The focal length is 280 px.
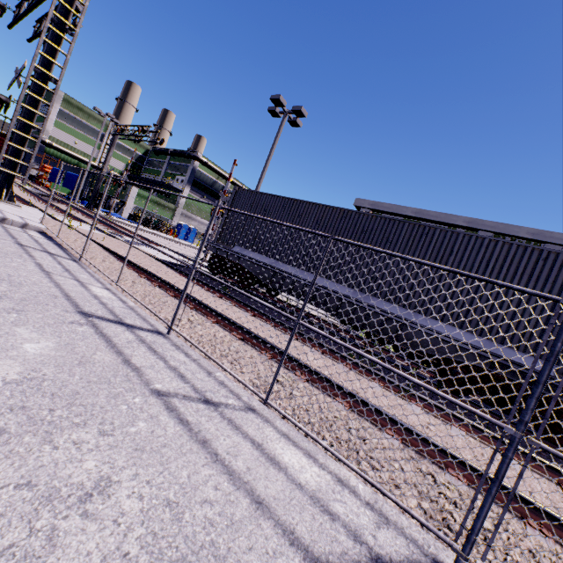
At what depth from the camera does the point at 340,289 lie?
865 cm

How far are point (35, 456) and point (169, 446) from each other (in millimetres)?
837

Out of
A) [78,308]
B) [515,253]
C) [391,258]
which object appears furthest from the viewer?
[391,258]

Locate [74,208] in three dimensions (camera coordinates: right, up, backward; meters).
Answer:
(-16.20, 5.74, -22.02)

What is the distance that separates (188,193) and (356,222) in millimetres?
46717

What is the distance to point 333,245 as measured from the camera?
9211 millimetres

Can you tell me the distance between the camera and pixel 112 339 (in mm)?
3617

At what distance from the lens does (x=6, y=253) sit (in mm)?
5402

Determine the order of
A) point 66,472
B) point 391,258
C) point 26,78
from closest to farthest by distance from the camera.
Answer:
point 66,472, point 391,258, point 26,78

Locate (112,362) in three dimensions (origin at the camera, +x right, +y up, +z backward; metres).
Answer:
(-1.87, -0.90, -3.10)

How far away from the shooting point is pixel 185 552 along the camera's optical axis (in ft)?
5.08

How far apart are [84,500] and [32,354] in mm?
1757

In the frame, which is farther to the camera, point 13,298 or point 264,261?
point 264,261

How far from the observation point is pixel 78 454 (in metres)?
1.88

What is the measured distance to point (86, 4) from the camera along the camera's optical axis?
10250 mm

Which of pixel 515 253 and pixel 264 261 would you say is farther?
pixel 264 261

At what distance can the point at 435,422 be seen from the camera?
15.7ft

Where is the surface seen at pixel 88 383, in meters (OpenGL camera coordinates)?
(-1.79, -0.95, -2.61)

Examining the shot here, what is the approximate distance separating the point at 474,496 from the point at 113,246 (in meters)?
11.0

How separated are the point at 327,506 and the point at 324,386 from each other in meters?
1.97

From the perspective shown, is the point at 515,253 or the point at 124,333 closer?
the point at 124,333

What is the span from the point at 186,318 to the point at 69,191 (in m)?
59.1

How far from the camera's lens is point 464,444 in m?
4.34
